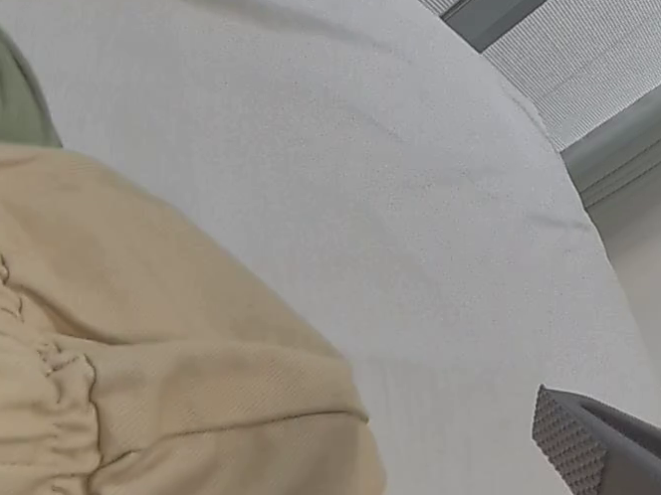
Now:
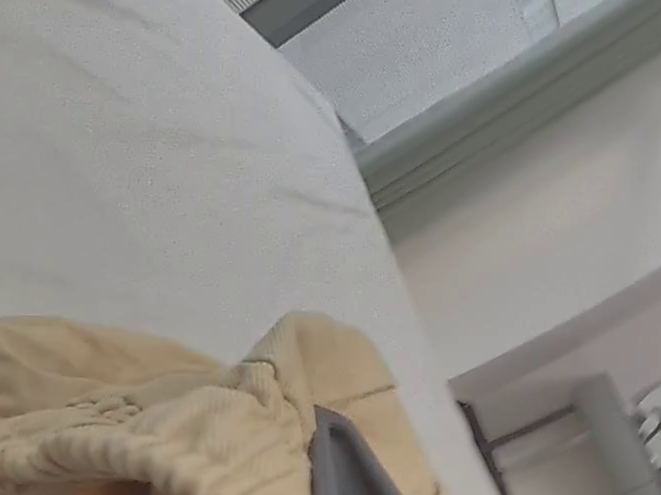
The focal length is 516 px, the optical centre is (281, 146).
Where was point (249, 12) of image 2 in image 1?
[446, 19]
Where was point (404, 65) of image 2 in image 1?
[605, 61]
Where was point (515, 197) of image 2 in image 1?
out of view
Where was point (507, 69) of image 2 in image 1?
out of view
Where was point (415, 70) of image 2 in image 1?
[616, 65]
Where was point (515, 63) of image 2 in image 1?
out of view
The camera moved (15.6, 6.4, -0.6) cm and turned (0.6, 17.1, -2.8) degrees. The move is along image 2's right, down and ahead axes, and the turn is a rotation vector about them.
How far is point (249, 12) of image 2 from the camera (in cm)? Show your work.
In image 1: (446, 19)
Lens distortion: too large to triangulate
Depth by eye ≈ 158.3 cm
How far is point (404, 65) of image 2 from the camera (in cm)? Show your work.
In image 1: (605, 61)
Lens distortion: too large to triangulate
Depth by eye ≈ 179.9 cm
